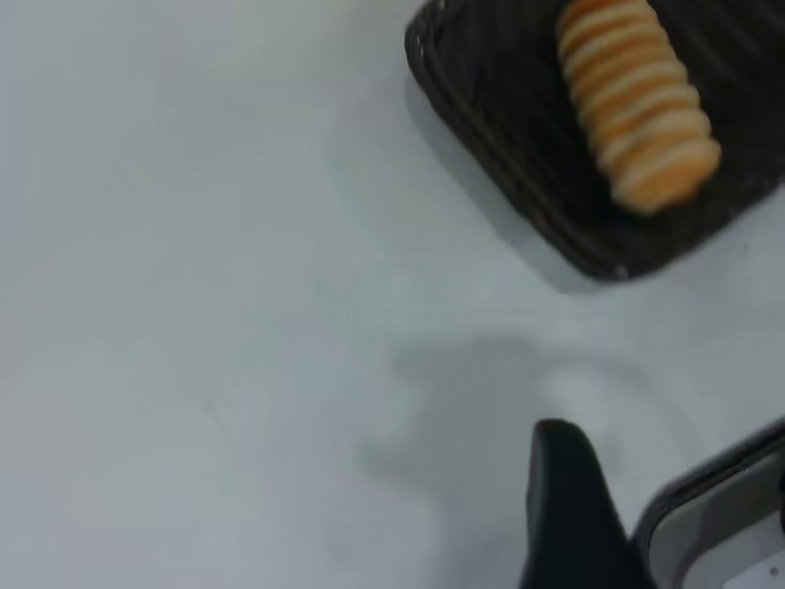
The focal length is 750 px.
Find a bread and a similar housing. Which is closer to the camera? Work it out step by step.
Bread: pixel (638, 104), depth: about 42.8 cm
Similar housing: pixel (725, 529), depth: about 48.3 cm
Depths: 42.8 < 48.3
Closer: bread
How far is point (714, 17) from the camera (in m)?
0.49
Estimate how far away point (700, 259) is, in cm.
49.7
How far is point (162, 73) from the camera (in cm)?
54.3
